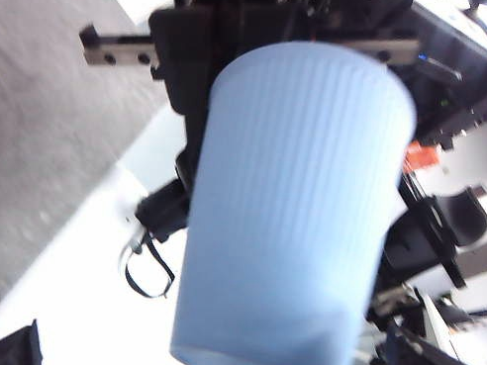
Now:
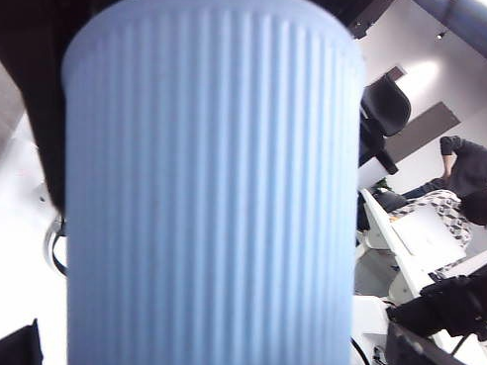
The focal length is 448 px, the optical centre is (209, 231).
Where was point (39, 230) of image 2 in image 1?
[118, 245]
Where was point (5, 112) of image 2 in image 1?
[115, 144]
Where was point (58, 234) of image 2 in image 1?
[133, 251]
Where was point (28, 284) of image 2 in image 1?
[99, 286]
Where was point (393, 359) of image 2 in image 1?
on the gripper
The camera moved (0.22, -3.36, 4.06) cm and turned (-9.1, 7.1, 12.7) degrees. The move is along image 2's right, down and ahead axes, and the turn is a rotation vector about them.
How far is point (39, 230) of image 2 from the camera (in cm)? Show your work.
In image 1: (118, 245)
Lens distortion: small
With the camera's turn undone = (118, 245) rotated by (9.1, -7.1, -12.7) degrees = (56, 200)
Disparity in y = 200 − 230 = -30 px
Pixels from centre = 200 − 231 = -31 px
Depth = (focal length × move down − pixels from centre × move ahead) ÷ disparity = (448 × (-3.36) − (-31) × 4.06) ÷ (-30) = (-1505.28 − (-125.86)) ÷ (-30) = -1379.42 ÷ (-30) = 46.0 cm
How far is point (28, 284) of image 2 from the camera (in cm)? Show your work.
In image 1: (99, 286)
Lens distortion: small
With the camera's turn undone = (99, 286) rotated by (9.1, -7.1, -12.7) degrees = (47, 245)
Disparity in y = 245 − 284 = -39 px
Pixels from centre = 245 − 231 = 14 px
Depth = (focal length × move down − pixels from centre × move ahead) ÷ disparity = (448 × (-3.36) − 14 × 4.06) ÷ (-39) = (-1505.28 − 56.84) ÷ (-39) = -1562.12 ÷ (-39) = 40.1 cm
